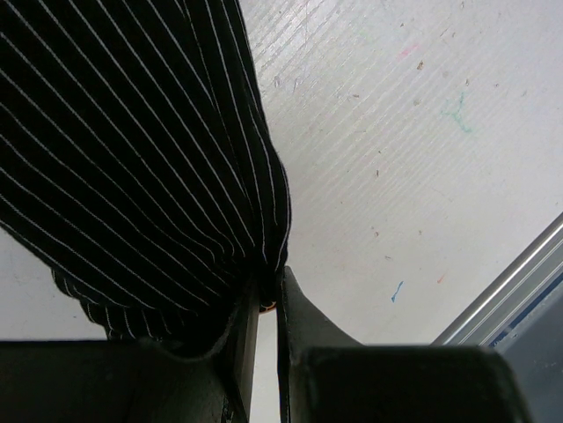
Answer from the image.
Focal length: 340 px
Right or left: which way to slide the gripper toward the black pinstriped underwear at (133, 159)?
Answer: I'm going with left.
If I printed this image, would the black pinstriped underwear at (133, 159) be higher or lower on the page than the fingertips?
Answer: In the image, the black pinstriped underwear at (133, 159) appears higher than the fingertips.
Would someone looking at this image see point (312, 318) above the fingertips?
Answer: No.
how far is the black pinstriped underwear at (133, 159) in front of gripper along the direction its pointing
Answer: The black pinstriped underwear at (133, 159) is 1.0 cm ahead.
